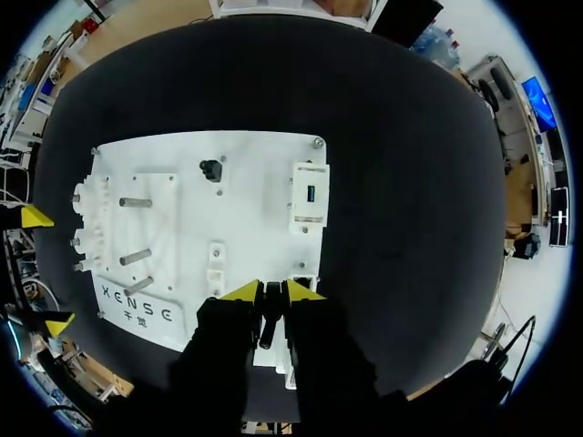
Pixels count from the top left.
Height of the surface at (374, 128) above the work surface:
0.000 m
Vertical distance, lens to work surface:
0.175 m
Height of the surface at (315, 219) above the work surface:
0.029 m
